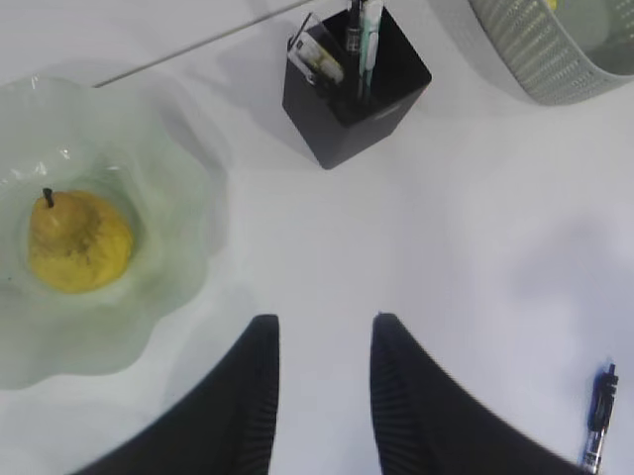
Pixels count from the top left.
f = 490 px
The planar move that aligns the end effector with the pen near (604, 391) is 23.3 centimetres to the right and 20.4 centimetres down.
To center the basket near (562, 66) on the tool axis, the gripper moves 18.8 centimetres to the right and 4.7 centimetres up.
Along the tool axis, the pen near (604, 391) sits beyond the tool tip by 22.8 centimetres.
